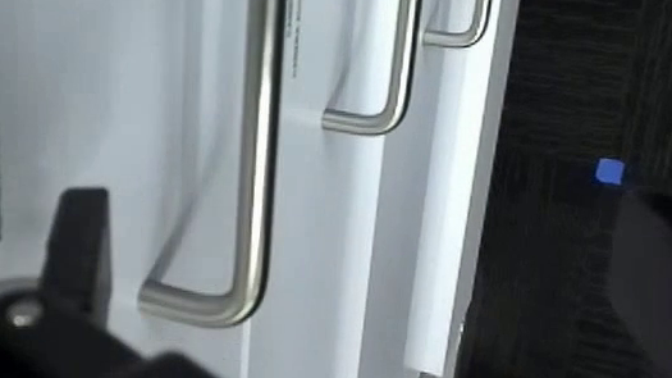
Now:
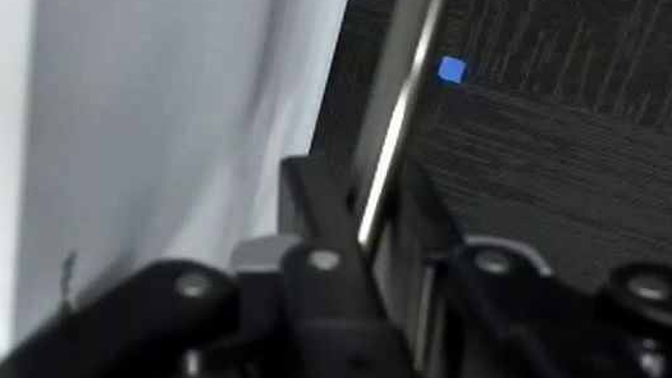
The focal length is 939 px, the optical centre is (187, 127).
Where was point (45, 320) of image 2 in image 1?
moved
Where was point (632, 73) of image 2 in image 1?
out of view
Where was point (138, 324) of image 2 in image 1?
on the gripper
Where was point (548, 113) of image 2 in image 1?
out of view
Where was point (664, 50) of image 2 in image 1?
out of view
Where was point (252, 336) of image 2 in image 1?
on the gripper
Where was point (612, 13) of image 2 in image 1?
out of view
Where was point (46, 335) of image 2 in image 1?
on the gripper
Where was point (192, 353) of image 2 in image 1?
on the gripper
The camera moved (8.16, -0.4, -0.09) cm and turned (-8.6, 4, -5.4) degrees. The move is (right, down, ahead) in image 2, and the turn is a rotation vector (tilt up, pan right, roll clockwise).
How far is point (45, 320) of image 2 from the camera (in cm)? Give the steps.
Match in image 1: it moved, so can't triangulate
Depth ~ 10.9 cm
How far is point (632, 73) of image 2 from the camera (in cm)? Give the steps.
Match in image 1: out of view, so can't triangulate
Depth ~ 86.4 cm
